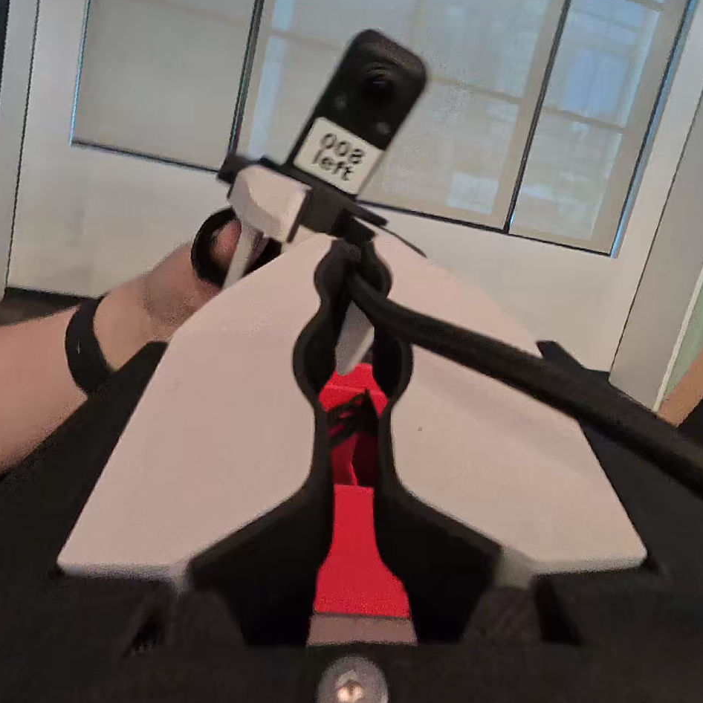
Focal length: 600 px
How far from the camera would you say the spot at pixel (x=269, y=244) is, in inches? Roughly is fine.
9 in

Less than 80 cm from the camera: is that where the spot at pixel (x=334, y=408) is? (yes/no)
yes

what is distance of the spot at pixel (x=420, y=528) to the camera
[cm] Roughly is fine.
7 cm

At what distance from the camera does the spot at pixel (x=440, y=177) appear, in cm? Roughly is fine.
311 cm

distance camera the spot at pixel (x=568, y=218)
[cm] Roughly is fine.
335 cm

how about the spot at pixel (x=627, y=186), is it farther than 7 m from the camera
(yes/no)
no

